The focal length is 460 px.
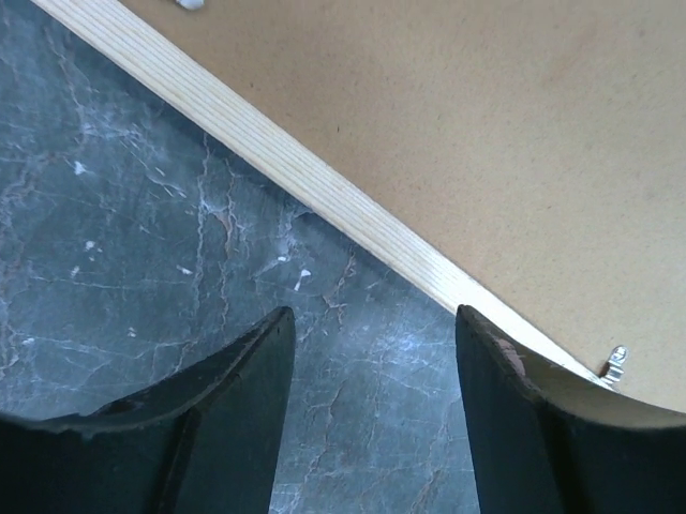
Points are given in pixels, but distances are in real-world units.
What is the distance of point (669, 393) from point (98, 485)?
24.3 centimetres

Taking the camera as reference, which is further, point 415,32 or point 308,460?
point 308,460

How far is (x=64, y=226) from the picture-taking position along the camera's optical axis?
165 millimetres

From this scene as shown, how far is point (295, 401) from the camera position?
190mm

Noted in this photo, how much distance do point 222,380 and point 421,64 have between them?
12.6cm

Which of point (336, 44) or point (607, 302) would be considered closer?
point (336, 44)

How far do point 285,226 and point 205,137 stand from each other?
4.1 cm

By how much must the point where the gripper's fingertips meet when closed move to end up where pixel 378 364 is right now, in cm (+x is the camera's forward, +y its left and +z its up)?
(4.3, -0.5, -2.6)

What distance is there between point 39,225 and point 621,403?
6.97 inches

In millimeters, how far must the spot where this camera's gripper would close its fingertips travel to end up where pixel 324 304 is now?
39

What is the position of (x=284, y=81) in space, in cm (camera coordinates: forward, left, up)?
(15.6, 1.9, 5.8)

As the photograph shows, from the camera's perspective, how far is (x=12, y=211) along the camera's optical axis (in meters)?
0.162

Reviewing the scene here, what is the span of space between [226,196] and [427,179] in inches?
2.87

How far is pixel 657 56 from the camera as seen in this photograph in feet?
0.565

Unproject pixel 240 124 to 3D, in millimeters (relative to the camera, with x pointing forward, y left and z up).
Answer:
(148, 32, 42)

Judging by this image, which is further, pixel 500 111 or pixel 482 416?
pixel 500 111

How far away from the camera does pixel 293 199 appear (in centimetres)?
17.4

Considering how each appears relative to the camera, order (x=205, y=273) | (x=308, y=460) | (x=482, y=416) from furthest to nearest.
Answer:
(x=308, y=460) > (x=205, y=273) > (x=482, y=416)

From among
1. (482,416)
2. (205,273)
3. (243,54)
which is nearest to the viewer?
(482,416)

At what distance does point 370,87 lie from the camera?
0.160 meters

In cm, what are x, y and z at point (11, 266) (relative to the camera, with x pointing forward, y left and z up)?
(16.5, 11.2, -0.3)

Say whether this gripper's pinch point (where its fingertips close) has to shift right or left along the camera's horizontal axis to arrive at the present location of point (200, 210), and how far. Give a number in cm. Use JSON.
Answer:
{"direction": "left", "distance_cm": 6.0}

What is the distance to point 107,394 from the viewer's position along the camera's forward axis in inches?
7.02

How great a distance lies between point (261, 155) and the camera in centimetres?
15.1

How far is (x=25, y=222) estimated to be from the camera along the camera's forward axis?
16.3cm

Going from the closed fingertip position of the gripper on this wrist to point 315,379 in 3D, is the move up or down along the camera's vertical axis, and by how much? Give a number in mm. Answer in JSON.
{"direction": "down", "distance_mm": 31}
